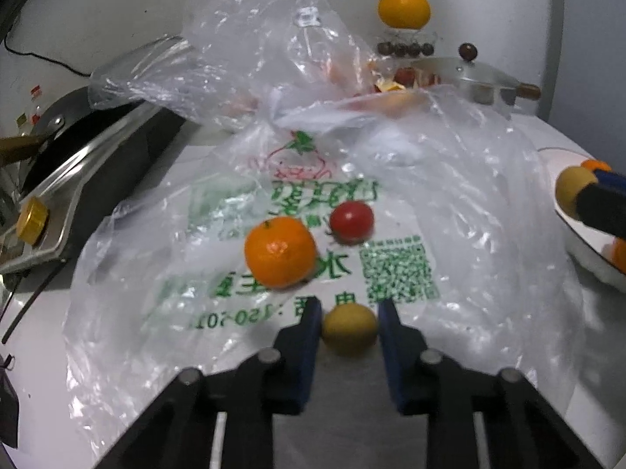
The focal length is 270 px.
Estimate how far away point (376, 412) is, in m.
0.099
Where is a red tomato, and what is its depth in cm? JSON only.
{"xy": [353, 218], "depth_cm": 15.7}
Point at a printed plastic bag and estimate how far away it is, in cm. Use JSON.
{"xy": [464, 248], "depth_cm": 15.5}
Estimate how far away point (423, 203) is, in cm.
18.5
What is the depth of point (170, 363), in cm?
11.2
